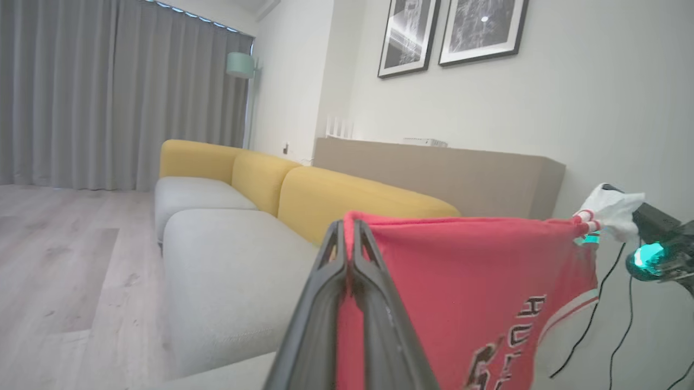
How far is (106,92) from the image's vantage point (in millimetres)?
2611

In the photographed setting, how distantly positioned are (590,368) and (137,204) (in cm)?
334.4

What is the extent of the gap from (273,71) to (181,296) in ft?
8.491

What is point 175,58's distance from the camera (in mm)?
2895

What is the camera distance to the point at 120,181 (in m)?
2.879

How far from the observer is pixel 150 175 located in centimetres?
303.3

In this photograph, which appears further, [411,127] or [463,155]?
[411,127]

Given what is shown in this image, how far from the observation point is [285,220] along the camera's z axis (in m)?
1.660

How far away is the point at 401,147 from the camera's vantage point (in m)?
1.289

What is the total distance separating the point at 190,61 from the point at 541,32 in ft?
11.185

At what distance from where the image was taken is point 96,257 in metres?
1.445

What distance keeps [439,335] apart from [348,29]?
7.426 ft

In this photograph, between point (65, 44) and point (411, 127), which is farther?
point (65, 44)

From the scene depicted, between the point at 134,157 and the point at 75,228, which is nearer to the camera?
the point at 75,228

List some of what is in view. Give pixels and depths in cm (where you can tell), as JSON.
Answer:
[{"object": "beige sideboard", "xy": [449, 173], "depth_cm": 107.8}, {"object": "red cloth", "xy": [466, 281]}]

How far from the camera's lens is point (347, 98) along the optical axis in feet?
6.801

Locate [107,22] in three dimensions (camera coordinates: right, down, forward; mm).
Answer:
(-2411, -1863, 2465)

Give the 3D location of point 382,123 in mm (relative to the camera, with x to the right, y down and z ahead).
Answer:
(226, -569, 1776)
